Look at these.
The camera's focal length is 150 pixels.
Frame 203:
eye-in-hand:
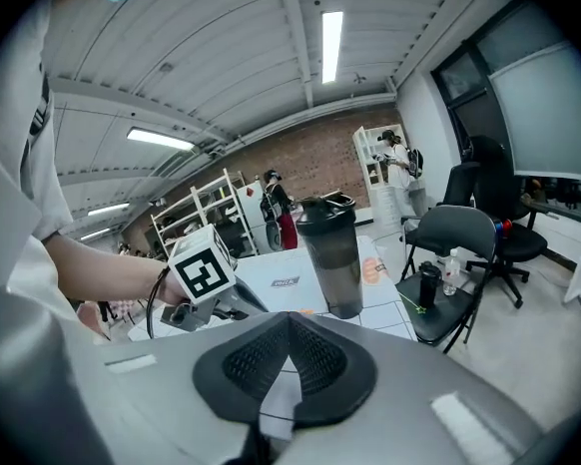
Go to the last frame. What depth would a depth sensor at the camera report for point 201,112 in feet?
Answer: 6.3 ft
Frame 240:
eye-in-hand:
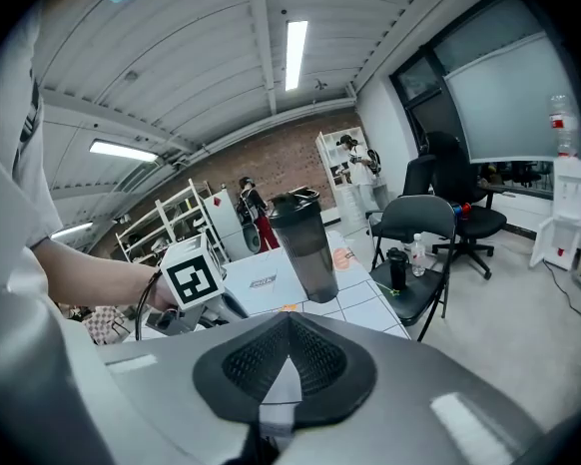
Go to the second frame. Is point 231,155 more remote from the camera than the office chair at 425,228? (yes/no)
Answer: yes
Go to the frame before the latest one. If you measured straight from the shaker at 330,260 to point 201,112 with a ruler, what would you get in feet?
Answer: 10.2 ft
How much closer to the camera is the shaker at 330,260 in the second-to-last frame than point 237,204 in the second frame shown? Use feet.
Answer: 9.6 ft
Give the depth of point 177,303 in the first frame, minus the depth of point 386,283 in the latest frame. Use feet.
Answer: -1.7 ft
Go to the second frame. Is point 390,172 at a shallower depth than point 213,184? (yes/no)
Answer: yes
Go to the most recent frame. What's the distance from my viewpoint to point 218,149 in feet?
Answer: 9.3 ft
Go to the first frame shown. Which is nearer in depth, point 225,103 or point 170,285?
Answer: point 170,285
